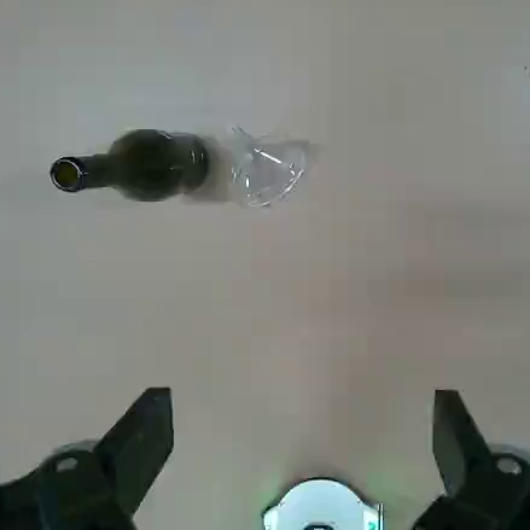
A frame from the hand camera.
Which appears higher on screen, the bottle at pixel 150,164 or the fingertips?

the bottle at pixel 150,164

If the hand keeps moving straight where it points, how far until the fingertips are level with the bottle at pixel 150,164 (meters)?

around 0.364 meters

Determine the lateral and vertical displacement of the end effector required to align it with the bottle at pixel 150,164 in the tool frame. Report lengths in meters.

left 0.194 meters, then up 0.094 meters

